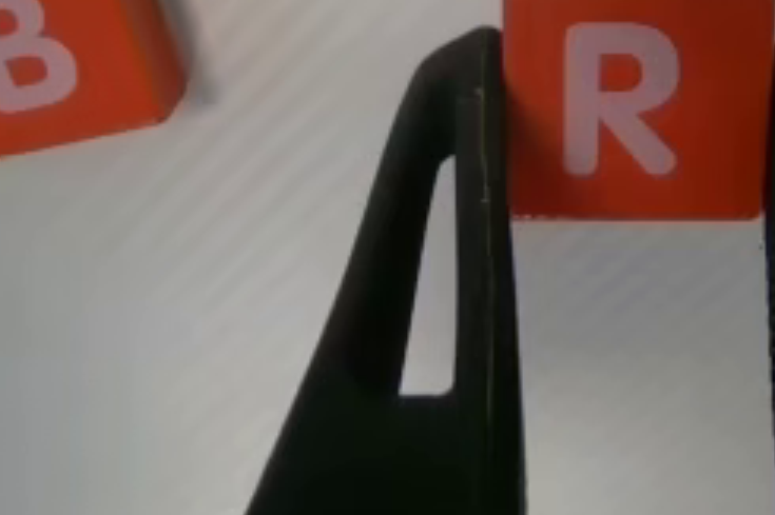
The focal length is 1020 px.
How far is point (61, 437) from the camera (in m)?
0.177
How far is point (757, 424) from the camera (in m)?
0.189
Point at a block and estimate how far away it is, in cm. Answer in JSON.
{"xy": [637, 26], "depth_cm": 11.5}
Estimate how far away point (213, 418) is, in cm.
17.8
